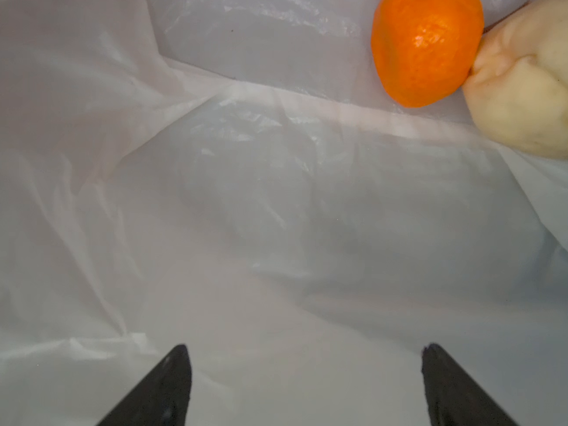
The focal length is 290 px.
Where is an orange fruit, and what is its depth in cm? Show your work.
Location: (427, 33)
Edges: (373, 20), (476, 52)
Span in the image = sqrt((476 - 373)^2 + (52 - 20)^2) = 108 px
Physical span ≈ 5.6 cm
Depth = focal length * physical span / span in the image = 290 * 5.6 / 108 = 15.0 cm
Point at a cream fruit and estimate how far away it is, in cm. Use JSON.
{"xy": [567, 74], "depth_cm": 12.0}
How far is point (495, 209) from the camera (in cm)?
17.9
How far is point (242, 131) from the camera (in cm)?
21.2
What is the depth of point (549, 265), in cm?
17.2
